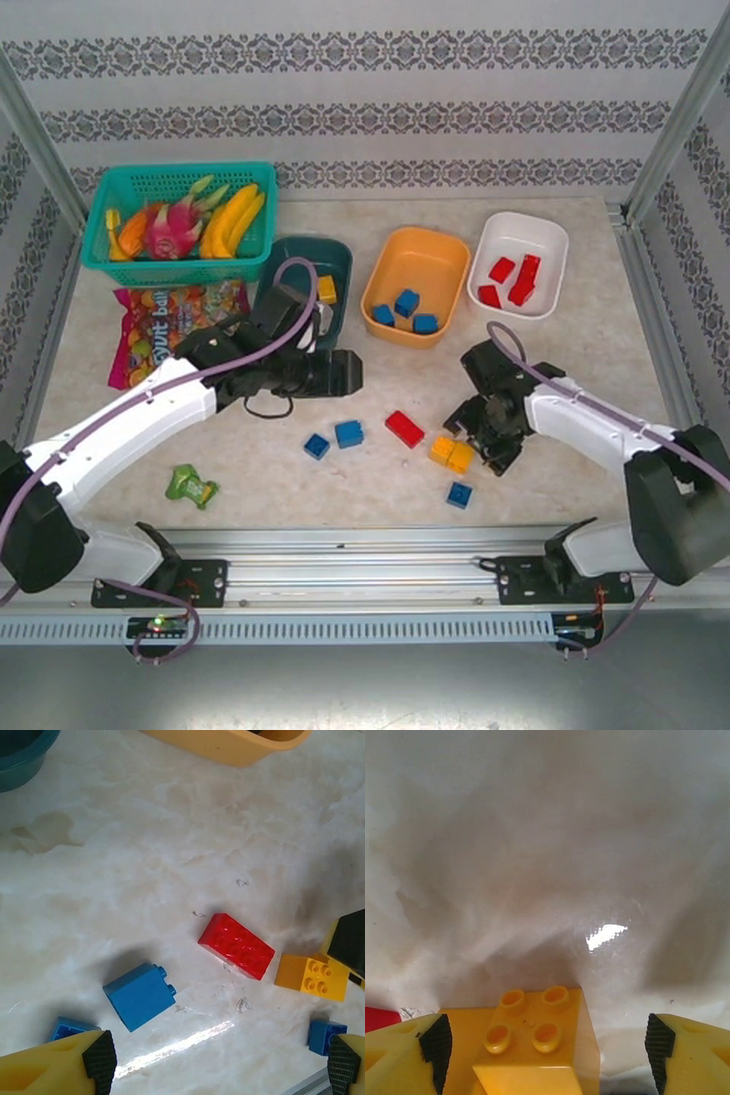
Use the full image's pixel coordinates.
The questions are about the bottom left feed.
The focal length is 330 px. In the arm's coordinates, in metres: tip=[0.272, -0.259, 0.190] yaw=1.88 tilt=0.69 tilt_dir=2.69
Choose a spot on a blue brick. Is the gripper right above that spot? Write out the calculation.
Blue brick: at (139, 993)
Going straight down, the gripper lands at: (111, 983)
Gap right in the picture ~ 0.017 m
Gap up in the picture ~ -0.006 m
Picture right, in the arm's axes = (cos(yaw), sin(yaw)) = (cos(1.88), sin(1.88)) = (-0.304, 0.953)
Picture up, in the arm's axes = (-sin(yaw), cos(yaw)) = (-0.953, -0.304)
Move = gap right * picture right + gap up * picture up = 0.017 * (-0.304, 0.953) + (-0.006) * (-0.953, -0.304) = (0.001, 0.018) m
Goal = tip + move = (0.272, -0.259) + (0.001, 0.018) = (0.273, -0.241) m
Distance to move = sqrt(0.001**2 + 0.018**2) = 0.018 m
Lined up (within 0.02 m)? 0.018 < 0.02, so yes
